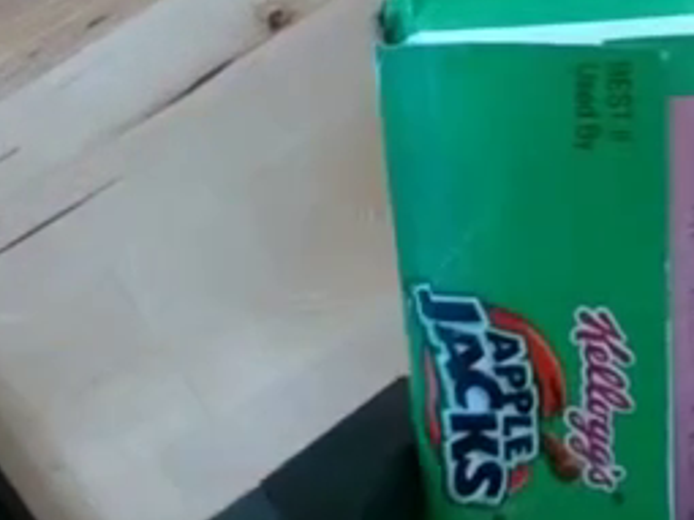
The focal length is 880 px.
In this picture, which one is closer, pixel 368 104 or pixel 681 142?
pixel 681 142

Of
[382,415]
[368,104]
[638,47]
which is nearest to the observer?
[638,47]

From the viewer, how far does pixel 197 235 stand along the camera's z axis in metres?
0.21

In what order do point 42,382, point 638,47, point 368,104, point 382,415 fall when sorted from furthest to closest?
1. point 42,382
2. point 368,104
3. point 382,415
4. point 638,47

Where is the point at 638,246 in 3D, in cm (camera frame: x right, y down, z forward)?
(2.4, -0.1, 7.1)

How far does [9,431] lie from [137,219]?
6.3 cm

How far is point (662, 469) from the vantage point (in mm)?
75

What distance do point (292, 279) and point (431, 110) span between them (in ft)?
0.46

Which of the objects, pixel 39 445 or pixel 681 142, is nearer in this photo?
pixel 681 142

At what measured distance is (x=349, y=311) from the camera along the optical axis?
0.21m

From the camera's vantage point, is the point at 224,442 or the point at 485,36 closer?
the point at 485,36

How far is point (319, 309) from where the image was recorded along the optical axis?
213 mm

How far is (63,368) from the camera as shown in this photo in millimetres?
225

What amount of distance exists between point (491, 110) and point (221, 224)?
0.15m

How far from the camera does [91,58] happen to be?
0.699ft

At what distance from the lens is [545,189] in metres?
0.07

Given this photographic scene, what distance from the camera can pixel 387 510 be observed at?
0.247 feet

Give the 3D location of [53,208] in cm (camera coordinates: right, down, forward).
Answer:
(-6.7, -1.2, 22.0)

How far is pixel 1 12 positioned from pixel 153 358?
86 millimetres

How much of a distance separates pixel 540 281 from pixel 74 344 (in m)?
0.17

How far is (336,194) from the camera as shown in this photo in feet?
0.68

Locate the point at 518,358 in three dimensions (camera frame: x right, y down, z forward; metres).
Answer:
(0.015, 0.009, 0.076)

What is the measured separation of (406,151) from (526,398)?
0.079 ft
